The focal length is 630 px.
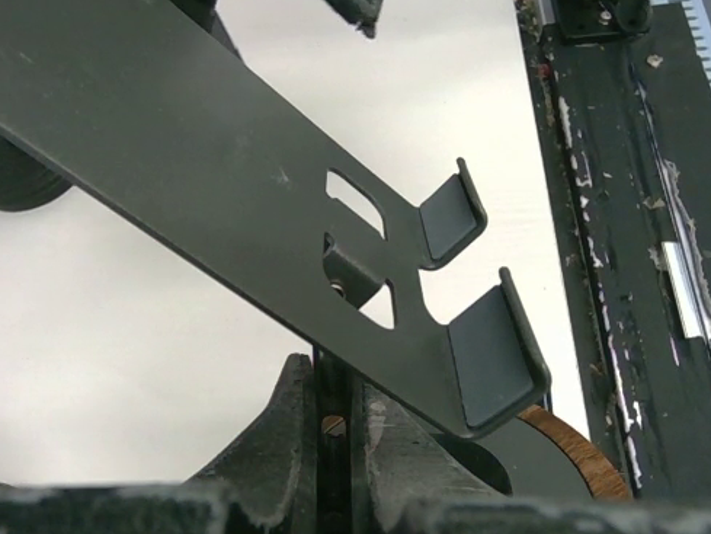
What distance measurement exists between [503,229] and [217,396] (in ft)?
0.757

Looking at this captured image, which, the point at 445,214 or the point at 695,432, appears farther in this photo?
the point at 695,432

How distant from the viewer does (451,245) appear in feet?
0.427

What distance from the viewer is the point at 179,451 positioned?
0.402 meters

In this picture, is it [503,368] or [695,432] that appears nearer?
[503,368]

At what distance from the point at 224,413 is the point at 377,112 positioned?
0.862 ft

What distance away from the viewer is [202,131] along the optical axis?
0.096 m

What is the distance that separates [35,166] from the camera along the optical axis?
50.4cm

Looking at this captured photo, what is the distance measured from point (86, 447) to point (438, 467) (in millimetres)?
391

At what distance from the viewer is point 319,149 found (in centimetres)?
12.2

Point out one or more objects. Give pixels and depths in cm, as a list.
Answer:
- black phone stand (157, 130): 8.7 cm

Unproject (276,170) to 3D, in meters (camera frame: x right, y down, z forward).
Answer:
(-0.013, -0.016, 0.105)

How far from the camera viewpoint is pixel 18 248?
48.7cm

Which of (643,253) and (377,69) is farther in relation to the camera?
(377,69)

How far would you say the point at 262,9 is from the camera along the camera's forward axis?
22.63 inches

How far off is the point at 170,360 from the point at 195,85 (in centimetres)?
35.8

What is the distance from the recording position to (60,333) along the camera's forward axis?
0.450 meters

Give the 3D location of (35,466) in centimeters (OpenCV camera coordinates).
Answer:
(-21.3, 13.3, 40.8)
